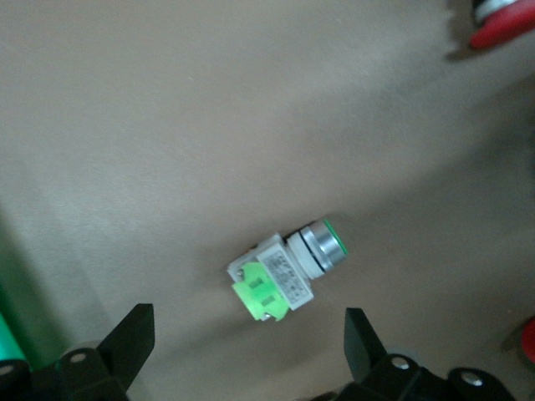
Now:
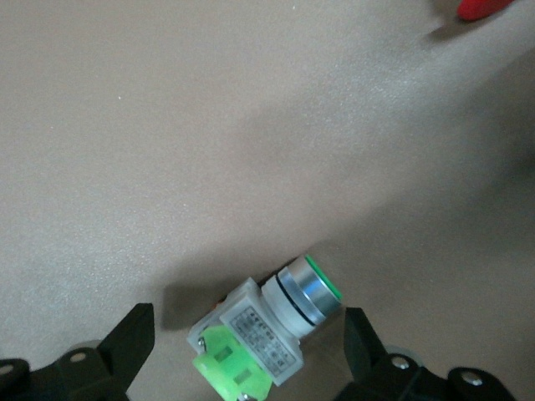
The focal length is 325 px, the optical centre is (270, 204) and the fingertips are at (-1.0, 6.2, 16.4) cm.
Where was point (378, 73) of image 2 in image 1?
[398, 82]
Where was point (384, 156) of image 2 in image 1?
[395, 150]
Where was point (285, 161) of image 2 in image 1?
[316, 145]
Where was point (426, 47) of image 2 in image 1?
[440, 65]
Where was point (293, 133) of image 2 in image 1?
[325, 123]
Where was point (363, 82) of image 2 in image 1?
[385, 88]
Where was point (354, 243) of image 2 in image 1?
[361, 215]
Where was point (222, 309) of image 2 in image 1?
[256, 252]
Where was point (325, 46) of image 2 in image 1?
[359, 55]
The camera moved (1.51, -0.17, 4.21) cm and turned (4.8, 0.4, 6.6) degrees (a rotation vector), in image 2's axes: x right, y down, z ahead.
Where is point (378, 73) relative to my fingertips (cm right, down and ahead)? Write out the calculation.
Match in image 1: (398, 82)
Lens distortion: small
With the camera's turn undone = (398, 82) rotated by (-4.8, -0.4, -6.6) degrees = (379, 99)
Shift in y = 99 - 73 = 26 px
Pixels from centre = 99 - 204 = -105 px
Depth = (focal length * move down - pixels from centre * move ahead) / shift = (325 * (-0.17) - (-105) * 4.21) / 26 = (-55.25 - (-442.05)) / 26 = 386.8 / 26 = 14.9 cm
Right of the camera = (x - centre x) * depth / focal length = (378 - 270) * 14.9 / 325 = 5.0 cm
Down from the camera = (y - centre y) * depth / focal length = (73 - 204) * 14.9 / 325 = -6.0 cm
Offset = (right, down, depth) - fingertips = (5.0, -6.0, 14.9) - (-1.0, 6.2, 16.4) = (6.0, -12.2, -1.5) cm
Would the fingertips close on that exact spot? no
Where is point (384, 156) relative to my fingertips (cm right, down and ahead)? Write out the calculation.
Match in image 1: (395, 150)
Lens distortion: small
With the camera's turn undone = (395, 150) rotated by (-4.8, -0.4, -6.6) degrees = (386, 164)
Shift in y = 164 - 156 = 8 px, too small to triangulate
Estimated depth ≈ 15.1 cm
Right of the camera = (x - centre x) * depth / focal length = (384 - 270) * 15.1 / 325 = 5.3 cm
Down from the camera = (y - centre y) * depth / focal length = (156 - 204) * 15.1 / 325 = -2.2 cm
Offset = (right, down, depth) - fingertips = (5.3, -2.2, 15.1) - (-1.0, 6.2, 16.4) = (6.3, -8.4, -1.3) cm
Would the fingertips close on that exact spot? no
